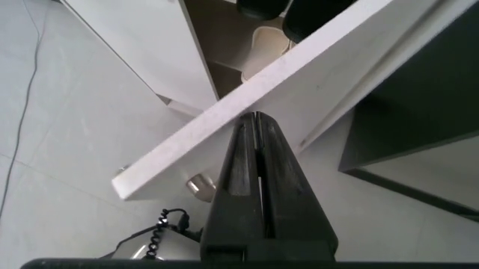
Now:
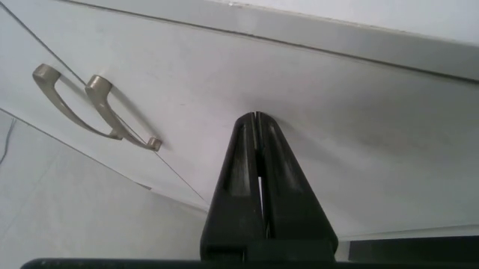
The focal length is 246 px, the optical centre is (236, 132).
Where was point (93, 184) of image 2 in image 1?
[116, 97]
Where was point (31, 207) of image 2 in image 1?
[64, 114]
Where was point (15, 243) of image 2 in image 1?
[55, 143]
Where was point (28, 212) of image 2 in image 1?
[62, 118]
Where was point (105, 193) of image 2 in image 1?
[127, 105]
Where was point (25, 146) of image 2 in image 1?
[53, 61]
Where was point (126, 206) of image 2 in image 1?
[147, 118]
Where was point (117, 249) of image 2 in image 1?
[139, 152]
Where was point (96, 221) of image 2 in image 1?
[121, 128]
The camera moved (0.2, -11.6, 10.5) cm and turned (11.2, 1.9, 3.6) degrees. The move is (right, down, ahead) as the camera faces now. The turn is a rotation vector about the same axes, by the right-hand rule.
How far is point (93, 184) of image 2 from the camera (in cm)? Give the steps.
Match in image 1: (116, 97)
Lens distortion: small
With the camera's turn undone = (116, 97) rotated by (-11.2, -1.9, -3.6) degrees = (106, 153)
Shift in y = 153 - 184 = -31 px
Pixels from centre = 153 - 132 = 21 px
Depth = (focal length * move down - pixels from centre * move ahead) / shift = (246 * (-11.6) - 21 * 10.5) / (-31) = (-2853.6 - 220.5) / (-31) = -3074.1 / (-31) = 99.2 cm
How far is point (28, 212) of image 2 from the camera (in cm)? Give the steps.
Match in image 1: (62, 118)
Lens distortion: small
With the camera's turn undone = (62, 118) rotated by (-11.2, -1.9, -3.6) degrees = (48, 178)
Shift in y = 178 - 212 = -34 px
Pixels from centre = 178 - 132 = 46 px
Depth = (focal length * move down - pixels from centre * move ahead) / shift = (246 * (-11.6) - 46 * 10.5) / (-34) = (-2853.6 - 483) / (-34) = -3336.6 / (-34) = 98.1 cm
